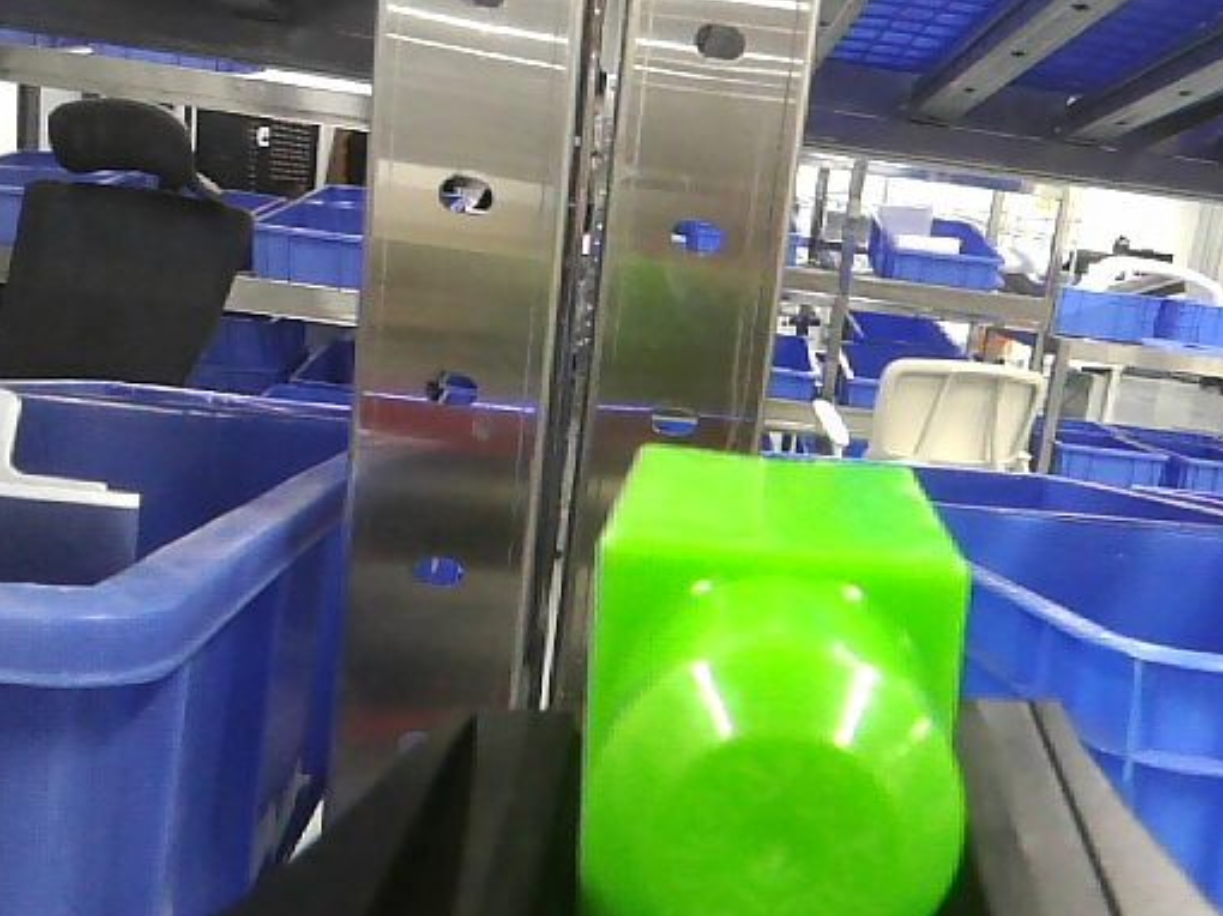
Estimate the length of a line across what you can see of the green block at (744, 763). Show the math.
Real size ~ 2.7 cm
Opposite edges: (584, 758), (958, 770)
Apparent size = sqrt((958 - 584)**2 + (770 - 758)**2) = 374 px
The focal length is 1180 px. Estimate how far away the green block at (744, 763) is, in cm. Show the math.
Distance = focal length * real size / apparent size = 1180 * 2.7 / 374 = 8.5 cm
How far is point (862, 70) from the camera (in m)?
1.040
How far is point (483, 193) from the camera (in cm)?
28.4
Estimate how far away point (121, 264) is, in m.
2.275
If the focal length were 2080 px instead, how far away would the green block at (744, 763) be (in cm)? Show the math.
Distance = focal length * real size / apparent size = 2080 * 2.7 / 374 = 15.0 cm
